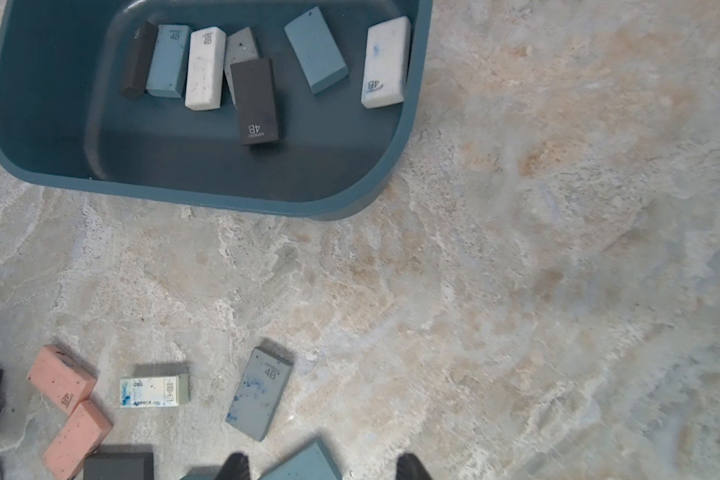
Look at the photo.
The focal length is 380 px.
**Question:** Which direction, right or left as seen in the image, should the light-blue eraser near <170, 50> be nudged to get it closer to the white eraser near <389, 35>?
**Answer:** right

**Question:** Asked which side of the light-blue eraser near <170, 50> the blue eraser near <313, 44> is on, which answer would be a lie, left or right?
**Answer:** left

